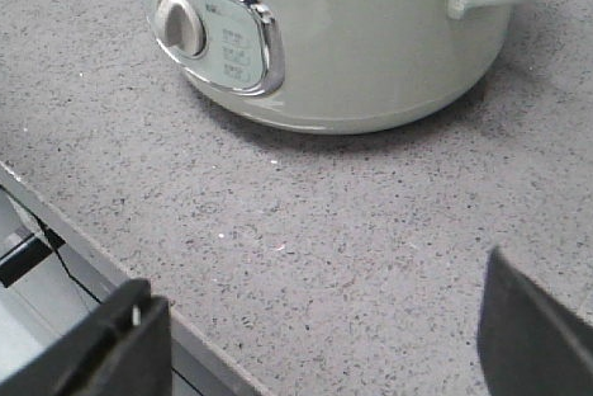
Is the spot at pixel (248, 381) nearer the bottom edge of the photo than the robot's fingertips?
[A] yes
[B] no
[A] yes
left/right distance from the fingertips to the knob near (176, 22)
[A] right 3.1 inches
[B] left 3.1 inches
[B] left 3.1 inches
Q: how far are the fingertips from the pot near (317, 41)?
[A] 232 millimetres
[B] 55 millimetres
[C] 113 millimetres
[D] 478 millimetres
[A] 232 millimetres
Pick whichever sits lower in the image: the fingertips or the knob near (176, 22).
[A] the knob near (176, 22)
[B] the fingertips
[B] the fingertips
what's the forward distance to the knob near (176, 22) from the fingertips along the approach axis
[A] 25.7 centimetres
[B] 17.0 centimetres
[A] 25.7 centimetres
